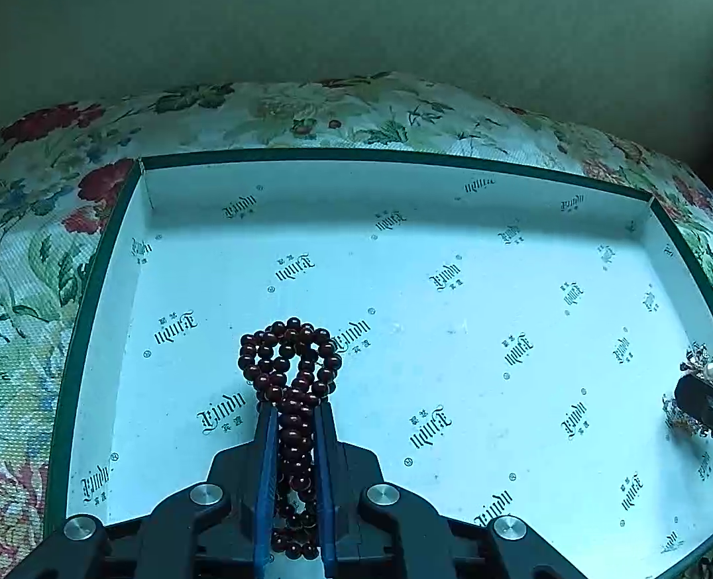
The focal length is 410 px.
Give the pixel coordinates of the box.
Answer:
[678,248]

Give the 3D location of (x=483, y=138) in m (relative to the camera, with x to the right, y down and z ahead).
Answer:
(0.102, -0.118, 0.296)

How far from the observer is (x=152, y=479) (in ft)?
0.387

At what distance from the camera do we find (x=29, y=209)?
204mm

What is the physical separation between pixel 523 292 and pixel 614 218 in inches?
4.72

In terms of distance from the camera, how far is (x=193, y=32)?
12.59 inches

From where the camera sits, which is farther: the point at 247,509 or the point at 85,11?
the point at 85,11

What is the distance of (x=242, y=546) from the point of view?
59 millimetres

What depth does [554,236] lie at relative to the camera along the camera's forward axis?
0.231 m

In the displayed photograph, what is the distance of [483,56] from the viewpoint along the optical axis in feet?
1.340

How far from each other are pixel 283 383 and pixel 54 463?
0.250 feet

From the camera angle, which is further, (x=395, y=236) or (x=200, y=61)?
(x=200, y=61)

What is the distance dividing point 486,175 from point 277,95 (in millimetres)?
204

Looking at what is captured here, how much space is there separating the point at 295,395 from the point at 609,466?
0.482 feet

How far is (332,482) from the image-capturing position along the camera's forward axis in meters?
0.076

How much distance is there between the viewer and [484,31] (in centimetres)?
38.3

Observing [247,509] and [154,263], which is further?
[154,263]

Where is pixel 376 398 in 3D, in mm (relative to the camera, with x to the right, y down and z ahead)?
(8, 41, 152)
